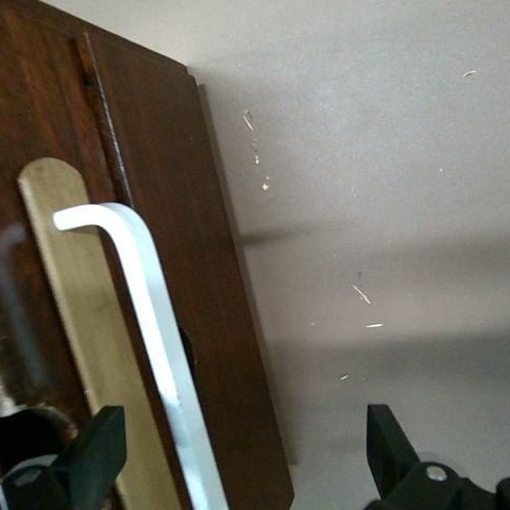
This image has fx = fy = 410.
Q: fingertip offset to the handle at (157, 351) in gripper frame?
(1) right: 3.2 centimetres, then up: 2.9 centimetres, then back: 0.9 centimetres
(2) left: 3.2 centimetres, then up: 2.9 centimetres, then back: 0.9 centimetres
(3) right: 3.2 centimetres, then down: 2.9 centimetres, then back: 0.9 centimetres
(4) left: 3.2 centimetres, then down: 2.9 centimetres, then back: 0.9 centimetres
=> 2
